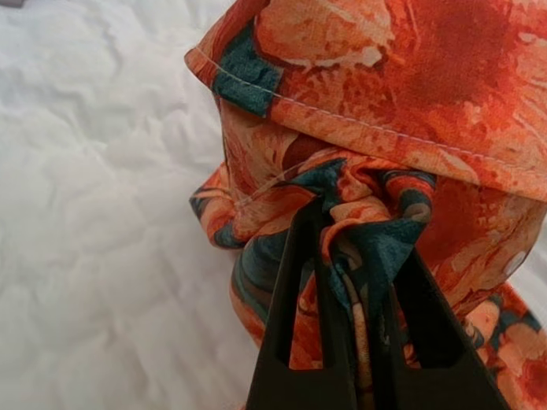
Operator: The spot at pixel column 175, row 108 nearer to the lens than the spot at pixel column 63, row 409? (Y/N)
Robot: N
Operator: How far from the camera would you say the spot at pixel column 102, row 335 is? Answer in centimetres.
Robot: 39.2 cm
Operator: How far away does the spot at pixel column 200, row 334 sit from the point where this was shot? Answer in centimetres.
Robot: 40.6 cm
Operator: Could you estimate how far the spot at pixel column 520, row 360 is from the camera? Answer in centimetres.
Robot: 41.9 cm
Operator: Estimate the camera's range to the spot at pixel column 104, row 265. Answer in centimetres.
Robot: 42.4 cm
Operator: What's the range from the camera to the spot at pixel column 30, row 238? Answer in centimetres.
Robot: 42.6 cm
